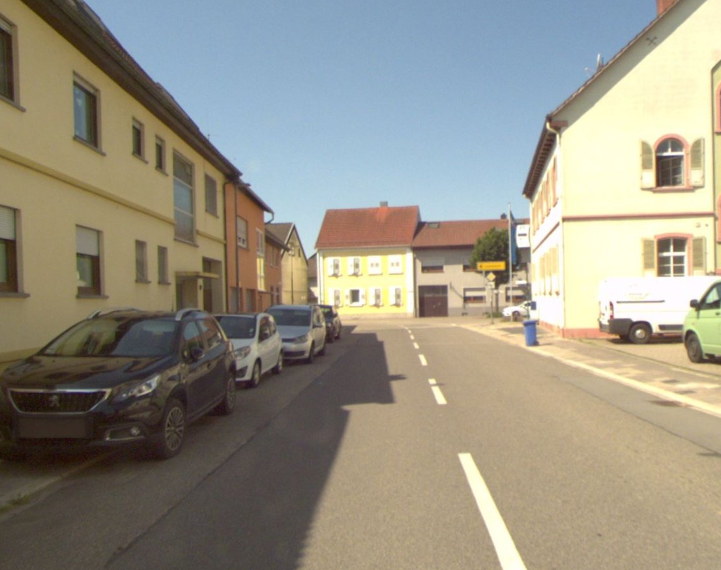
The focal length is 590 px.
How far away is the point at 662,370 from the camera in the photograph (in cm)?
1224

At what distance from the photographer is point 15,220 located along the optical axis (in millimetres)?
10376

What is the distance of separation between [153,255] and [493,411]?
10680 millimetres

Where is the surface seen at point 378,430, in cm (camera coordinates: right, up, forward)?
(30, -193, 782)

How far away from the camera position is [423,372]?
1406cm

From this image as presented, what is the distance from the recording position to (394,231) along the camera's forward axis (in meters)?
60.5

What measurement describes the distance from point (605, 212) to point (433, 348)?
817cm

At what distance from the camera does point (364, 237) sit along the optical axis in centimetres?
6064

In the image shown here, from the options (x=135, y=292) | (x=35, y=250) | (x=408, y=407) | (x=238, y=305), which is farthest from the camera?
(x=238, y=305)

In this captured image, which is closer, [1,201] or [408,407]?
[408,407]

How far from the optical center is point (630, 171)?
2103cm

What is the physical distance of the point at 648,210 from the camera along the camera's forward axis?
20.8 m

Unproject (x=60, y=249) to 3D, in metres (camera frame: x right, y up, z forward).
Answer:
(-5.33, 0.62, 11.66)

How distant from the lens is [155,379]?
6.44 m

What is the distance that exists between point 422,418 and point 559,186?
17.1m

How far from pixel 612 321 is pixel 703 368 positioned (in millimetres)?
6192

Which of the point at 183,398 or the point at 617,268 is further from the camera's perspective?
the point at 617,268

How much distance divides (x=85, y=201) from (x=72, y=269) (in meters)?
1.46

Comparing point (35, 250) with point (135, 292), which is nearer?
point (35, 250)

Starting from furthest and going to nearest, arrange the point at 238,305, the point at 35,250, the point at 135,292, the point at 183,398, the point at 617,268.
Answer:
the point at 238,305
the point at 617,268
the point at 135,292
the point at 35,250
the point at 183,398

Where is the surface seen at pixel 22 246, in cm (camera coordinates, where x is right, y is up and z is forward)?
(-537, 60, 1050)

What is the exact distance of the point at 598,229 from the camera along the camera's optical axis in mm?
21227

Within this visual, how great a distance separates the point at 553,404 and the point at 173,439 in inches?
222
